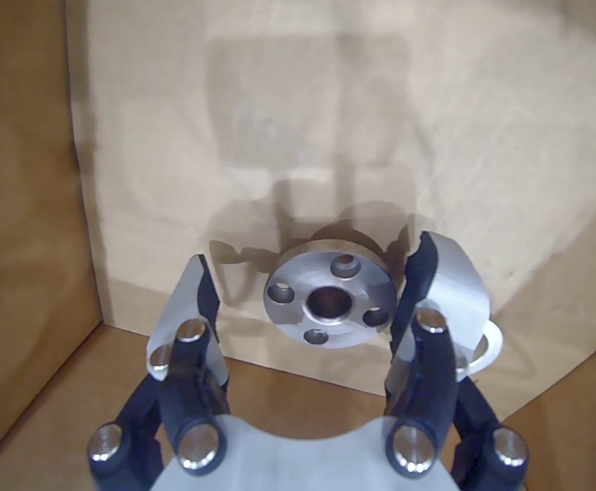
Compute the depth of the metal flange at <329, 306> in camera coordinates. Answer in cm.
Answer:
I'd estimate 11.9 centimeters.
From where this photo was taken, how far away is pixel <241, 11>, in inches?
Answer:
Approximately 3.5 inches.
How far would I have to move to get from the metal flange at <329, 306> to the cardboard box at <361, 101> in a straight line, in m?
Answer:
About 0.080 meters.
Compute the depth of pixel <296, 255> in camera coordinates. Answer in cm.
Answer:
I'd estimate 10.8 centimeters.
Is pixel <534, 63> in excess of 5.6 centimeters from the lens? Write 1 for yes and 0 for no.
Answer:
1
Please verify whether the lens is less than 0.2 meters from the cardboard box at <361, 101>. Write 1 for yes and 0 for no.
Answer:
1
